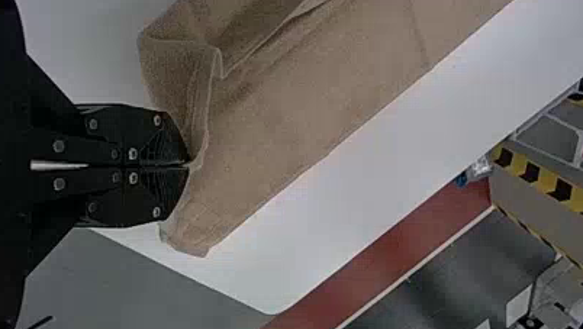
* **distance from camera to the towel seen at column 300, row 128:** 40 centimeters
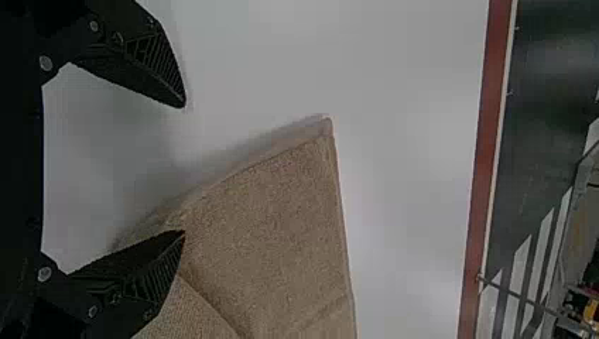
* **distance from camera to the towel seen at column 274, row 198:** 25 centimeters
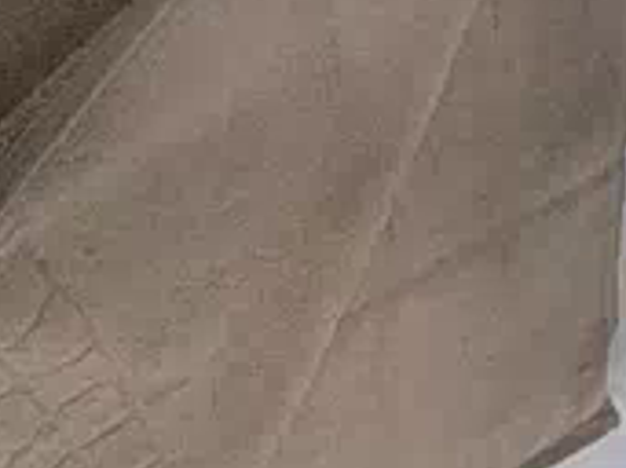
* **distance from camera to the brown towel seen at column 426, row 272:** 41 centimeters
